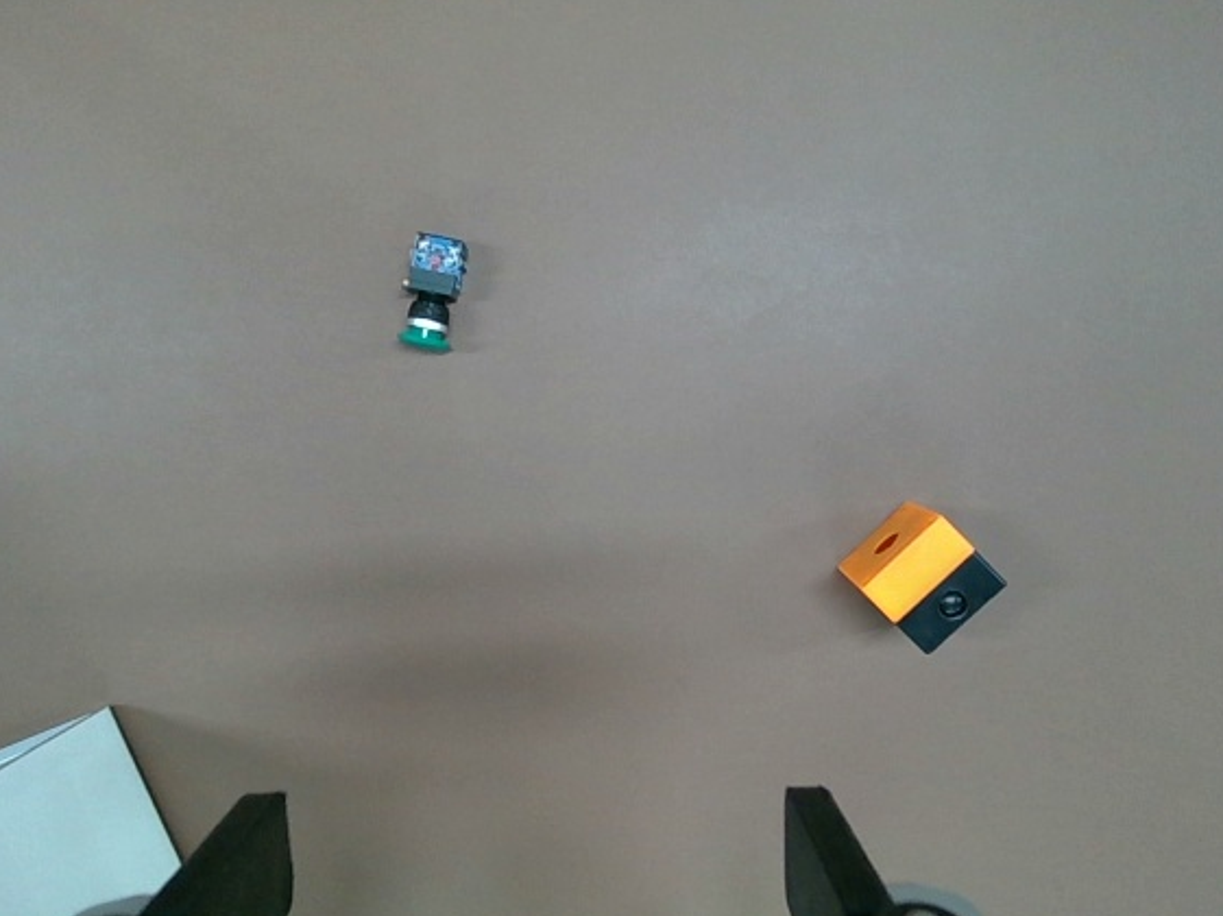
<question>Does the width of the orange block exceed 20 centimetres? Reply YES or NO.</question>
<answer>NO.</answer>
